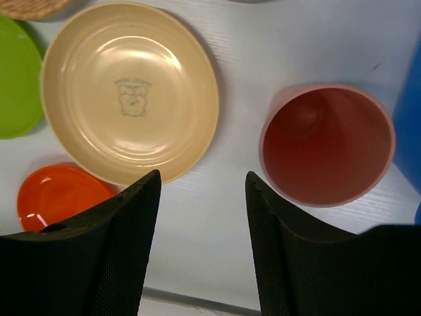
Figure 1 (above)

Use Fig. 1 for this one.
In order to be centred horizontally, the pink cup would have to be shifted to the left.
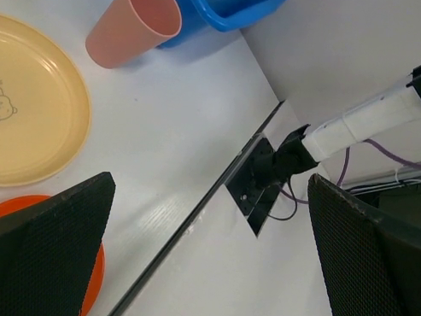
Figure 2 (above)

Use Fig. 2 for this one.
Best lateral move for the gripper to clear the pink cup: right.
